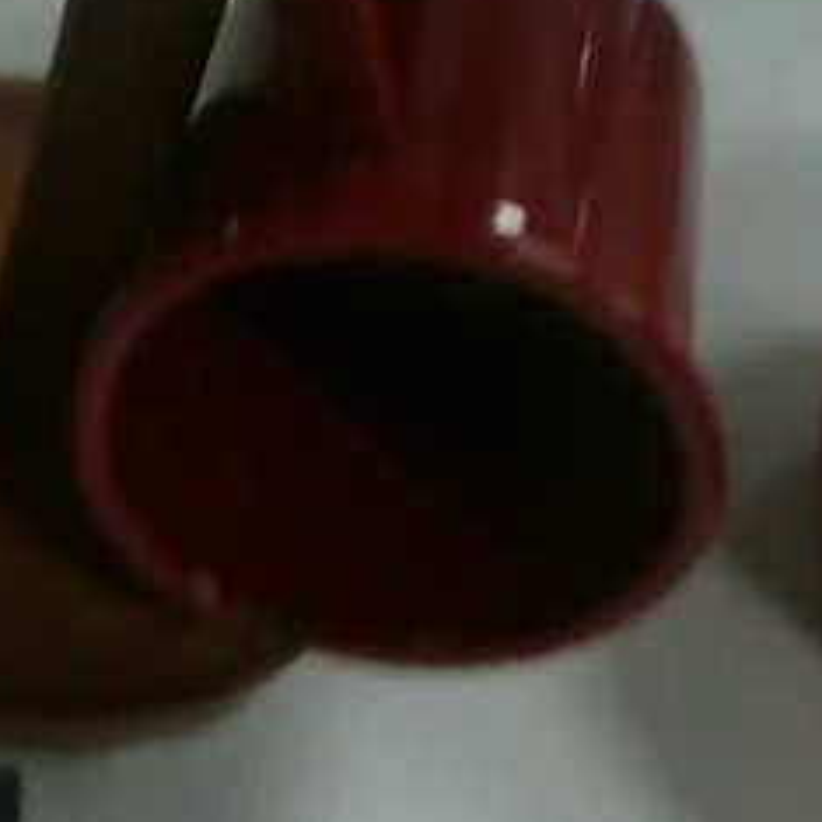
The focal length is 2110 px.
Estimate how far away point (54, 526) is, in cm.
40.5
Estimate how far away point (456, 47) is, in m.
0.32
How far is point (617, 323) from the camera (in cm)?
29.9
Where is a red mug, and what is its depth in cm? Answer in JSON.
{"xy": [400, 414], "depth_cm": 39.1}
